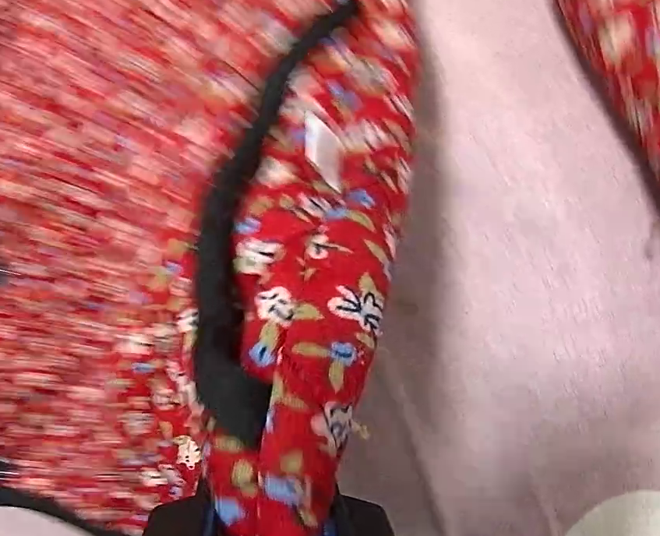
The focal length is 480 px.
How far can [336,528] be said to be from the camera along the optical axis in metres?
0.084

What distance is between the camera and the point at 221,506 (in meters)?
0.089

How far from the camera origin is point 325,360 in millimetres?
94

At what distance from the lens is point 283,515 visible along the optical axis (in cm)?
8.2

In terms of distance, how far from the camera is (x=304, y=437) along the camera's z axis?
8.8 cm

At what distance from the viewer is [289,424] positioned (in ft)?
0.290

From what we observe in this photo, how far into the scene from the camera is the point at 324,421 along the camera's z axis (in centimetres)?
9.0

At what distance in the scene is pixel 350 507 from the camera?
0.092 meters

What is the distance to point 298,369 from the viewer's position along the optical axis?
93 millimetres
